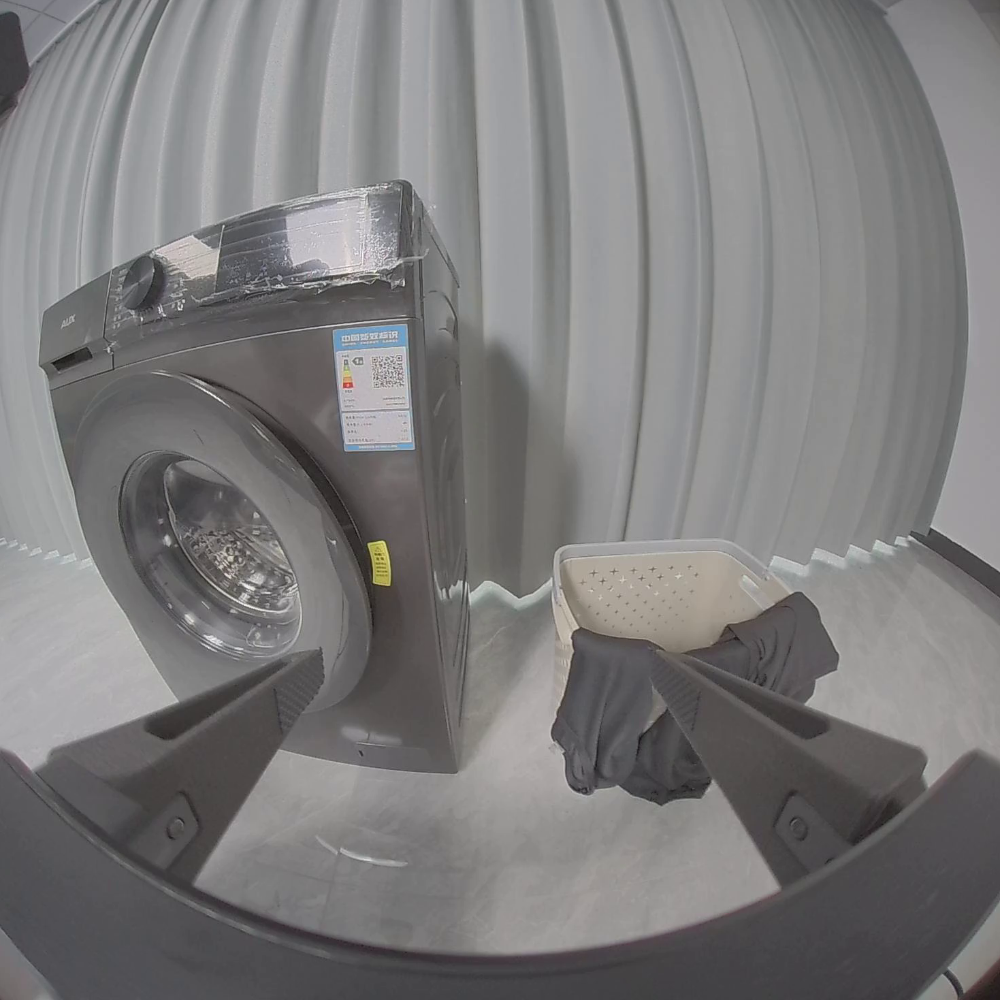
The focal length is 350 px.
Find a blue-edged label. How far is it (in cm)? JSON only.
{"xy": [372, 359], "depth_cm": 28.4}
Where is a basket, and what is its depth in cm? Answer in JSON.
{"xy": [671, 595], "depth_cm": 63.8}
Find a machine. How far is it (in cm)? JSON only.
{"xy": [254, 384], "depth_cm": 29.3}
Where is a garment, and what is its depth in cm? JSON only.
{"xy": [780, 649], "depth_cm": 35.8}
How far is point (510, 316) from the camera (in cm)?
76.9
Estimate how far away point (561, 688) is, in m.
0.51
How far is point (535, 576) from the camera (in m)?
0.99
